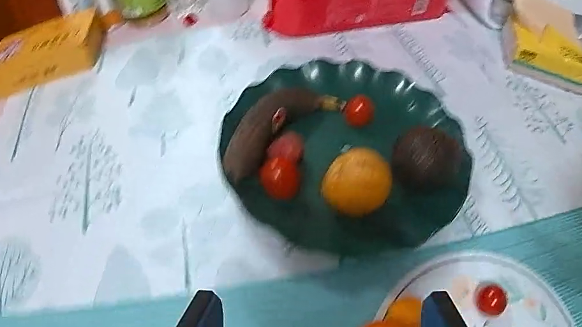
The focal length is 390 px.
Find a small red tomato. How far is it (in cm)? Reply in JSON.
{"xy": [278, 174], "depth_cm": 32.9}
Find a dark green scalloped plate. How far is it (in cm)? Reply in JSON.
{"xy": [409, 218], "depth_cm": 34.1}
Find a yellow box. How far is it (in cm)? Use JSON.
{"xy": [65, 45], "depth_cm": 41.5}
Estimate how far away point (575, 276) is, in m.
0.323
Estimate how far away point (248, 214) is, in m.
0.314
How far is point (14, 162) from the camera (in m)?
0.364
